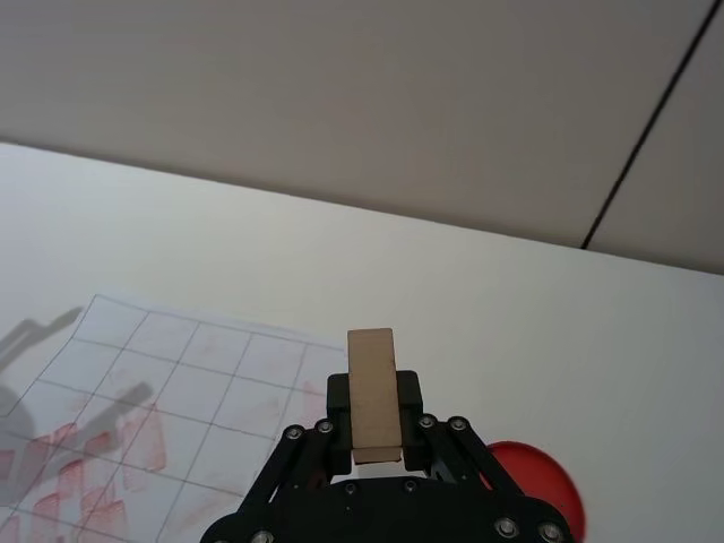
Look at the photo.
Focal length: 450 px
more distant: the spot at pixel (630, 485) or the spot at pixel (295, 32)	spot at pixel (295, 32)
direct distance the spot at pixel (704, 516)–the flat red disc @ (544, 485) (m)	0.100
d(the spot at pixel (703, 209), the spot at pixel (546, 19)) (m)	0.194
estimated 3D distance, the spot at pixel (295, 32) to the spot at pixel (300, 382) (m)	0.255
3D distance between the spot at pixel (630, 485) and the spot at pixel (164, 348) (m)	0.319
the flat red disc @ (544, 485) z-depth (m)	0.258
the spot at pixel (703, 209) depth estimate (m)	0.343
